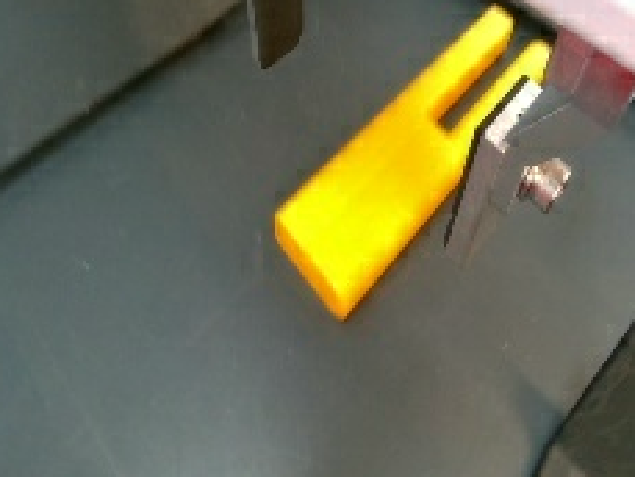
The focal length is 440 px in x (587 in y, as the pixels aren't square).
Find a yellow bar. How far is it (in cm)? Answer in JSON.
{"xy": [356, 214], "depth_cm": 16.8}
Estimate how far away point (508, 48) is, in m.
0.236
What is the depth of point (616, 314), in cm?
17.1
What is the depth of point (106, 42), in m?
0.196
